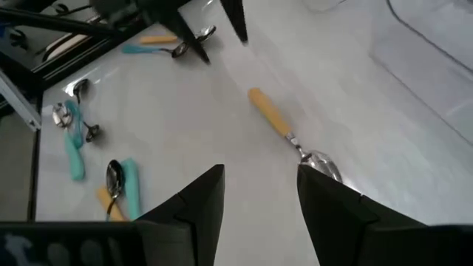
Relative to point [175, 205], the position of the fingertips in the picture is higher.
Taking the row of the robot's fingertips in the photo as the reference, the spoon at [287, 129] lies above it.
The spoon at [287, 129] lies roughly 8.5 inches from the fingertips.
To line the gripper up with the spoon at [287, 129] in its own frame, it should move 2.1 inches right and 1.9 inches down.
